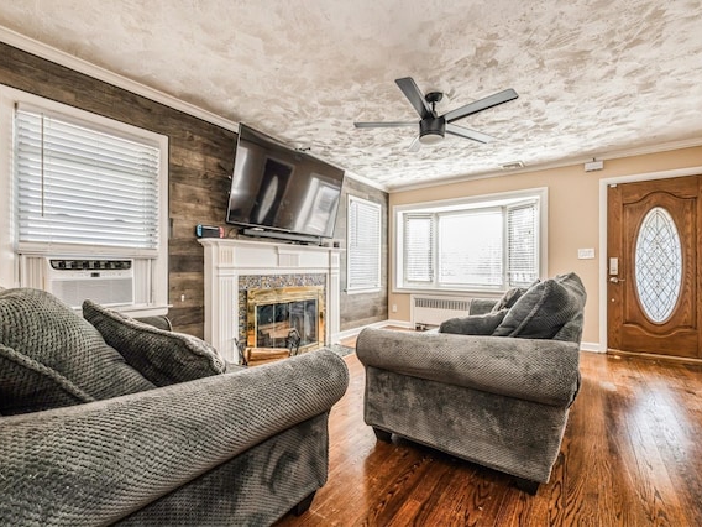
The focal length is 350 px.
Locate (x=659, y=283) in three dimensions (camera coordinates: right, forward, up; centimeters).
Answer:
(352, 385, -23)

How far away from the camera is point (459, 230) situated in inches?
218

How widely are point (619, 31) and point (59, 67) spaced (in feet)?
11.7

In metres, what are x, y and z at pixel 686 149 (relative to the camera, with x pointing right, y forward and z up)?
(3.71, 3.72, 1.26)

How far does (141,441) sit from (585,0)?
2.65 meters

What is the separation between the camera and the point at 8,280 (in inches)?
84.8

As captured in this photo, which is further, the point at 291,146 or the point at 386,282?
the point at 386,282

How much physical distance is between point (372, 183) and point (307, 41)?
133 inches

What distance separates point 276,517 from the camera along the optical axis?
1.22 meters

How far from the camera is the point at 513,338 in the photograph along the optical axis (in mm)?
1700

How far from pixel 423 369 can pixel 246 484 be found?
3.21ft

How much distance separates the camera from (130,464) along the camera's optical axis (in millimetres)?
714

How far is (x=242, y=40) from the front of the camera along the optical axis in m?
2.16

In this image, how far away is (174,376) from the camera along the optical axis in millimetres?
1052

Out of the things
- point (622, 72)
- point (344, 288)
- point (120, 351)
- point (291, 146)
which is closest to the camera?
point (120, 351)

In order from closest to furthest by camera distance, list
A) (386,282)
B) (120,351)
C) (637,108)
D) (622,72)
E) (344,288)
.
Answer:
(120,351) < (622,72) < (637,108) < (344,288) < (386,282)

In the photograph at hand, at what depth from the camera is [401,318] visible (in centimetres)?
584

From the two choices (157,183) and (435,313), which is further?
(435,313)

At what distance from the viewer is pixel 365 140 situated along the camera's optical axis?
3.74m

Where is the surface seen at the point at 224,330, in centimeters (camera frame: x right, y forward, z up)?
(-113, 313, -60)

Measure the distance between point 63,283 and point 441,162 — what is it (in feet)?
13.2

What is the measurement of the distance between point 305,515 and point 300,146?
3.49 metres

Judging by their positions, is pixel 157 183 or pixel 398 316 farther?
pixel 398 316
